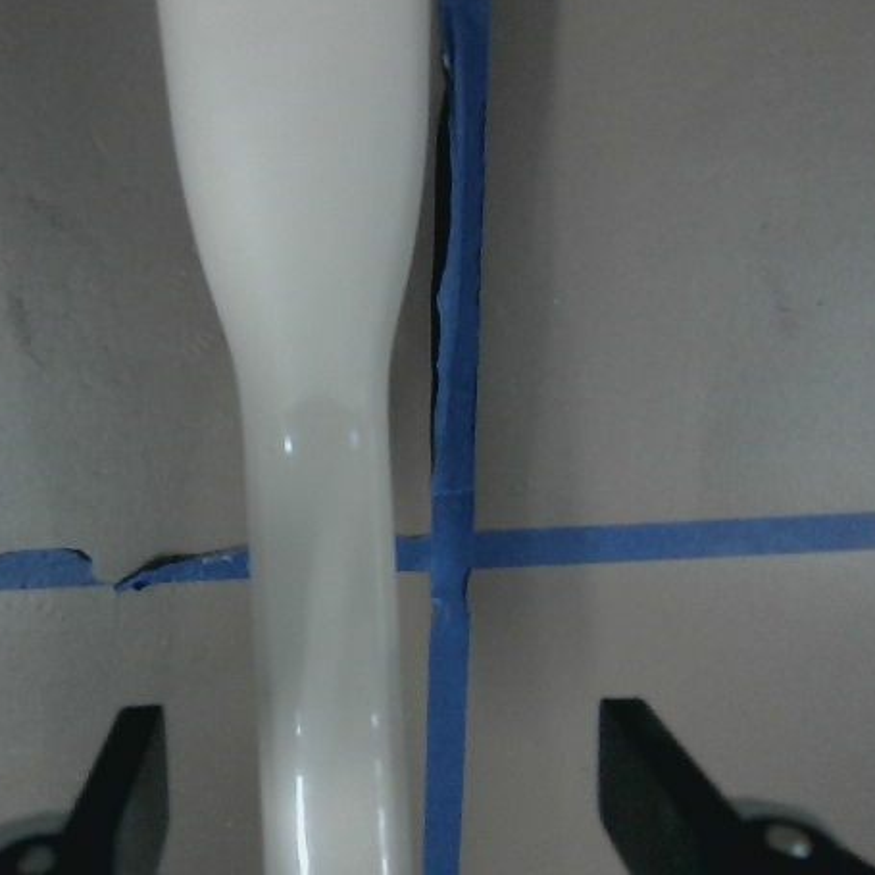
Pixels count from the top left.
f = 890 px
hand-frame displacement to the brush handle at pixel [293, 49] - 14 millimetres left, then 111 millimetres up, then 29 millimetres back
